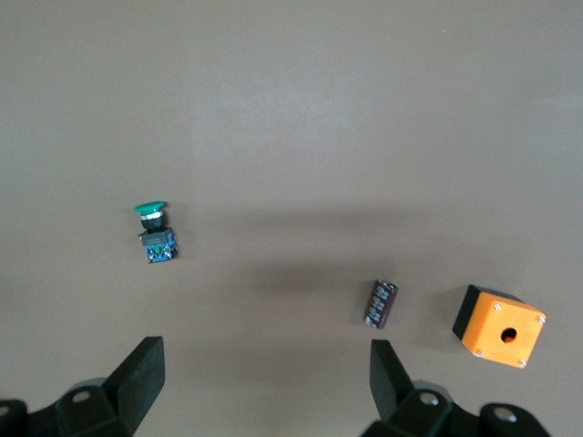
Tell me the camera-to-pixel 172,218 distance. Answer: 48.4 cm.
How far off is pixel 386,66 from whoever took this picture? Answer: 44.7 cm.
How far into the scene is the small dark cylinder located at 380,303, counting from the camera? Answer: 48.1 cm.
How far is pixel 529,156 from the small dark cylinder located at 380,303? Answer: 28.1 cm.
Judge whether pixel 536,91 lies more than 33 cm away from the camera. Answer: Yes.
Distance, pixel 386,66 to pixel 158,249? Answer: 37.8 cm.
